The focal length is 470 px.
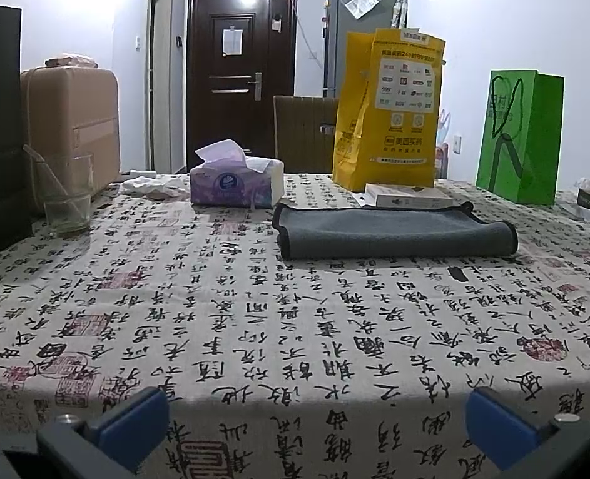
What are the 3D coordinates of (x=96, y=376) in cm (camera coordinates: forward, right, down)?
(28.9, -13.6, 9.0)

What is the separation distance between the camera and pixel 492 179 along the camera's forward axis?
0.92m

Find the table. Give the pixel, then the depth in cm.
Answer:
[258,334], 35.3 cm

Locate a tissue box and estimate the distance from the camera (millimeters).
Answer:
(233, 181), 709 millimeters

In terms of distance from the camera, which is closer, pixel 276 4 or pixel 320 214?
pixel 320 214

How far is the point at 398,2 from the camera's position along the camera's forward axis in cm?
305.0

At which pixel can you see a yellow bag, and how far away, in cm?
[386,109], 79.6 cm

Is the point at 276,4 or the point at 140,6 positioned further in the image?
the point at 276,4

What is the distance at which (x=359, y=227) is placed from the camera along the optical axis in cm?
57.6

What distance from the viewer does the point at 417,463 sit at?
0.28 m

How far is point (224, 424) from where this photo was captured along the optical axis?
273 mm

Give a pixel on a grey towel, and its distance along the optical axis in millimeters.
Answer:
(392, 233), 553 millimeters

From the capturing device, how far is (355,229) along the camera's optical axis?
56.7 centimetres

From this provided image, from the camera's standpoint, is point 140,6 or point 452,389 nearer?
point 452,389

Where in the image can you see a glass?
(66,194)

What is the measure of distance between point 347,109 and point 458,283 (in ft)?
1.69

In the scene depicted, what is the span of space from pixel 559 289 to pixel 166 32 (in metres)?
4.47

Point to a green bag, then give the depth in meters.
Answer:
[519,138], 0.826 meters

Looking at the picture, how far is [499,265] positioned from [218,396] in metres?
0.38

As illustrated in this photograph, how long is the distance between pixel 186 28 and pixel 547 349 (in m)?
5.08

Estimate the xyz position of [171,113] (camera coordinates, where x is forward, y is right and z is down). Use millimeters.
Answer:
(4413, -1227, -1257)

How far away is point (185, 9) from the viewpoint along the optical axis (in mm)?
4515

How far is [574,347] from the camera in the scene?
32.8cm
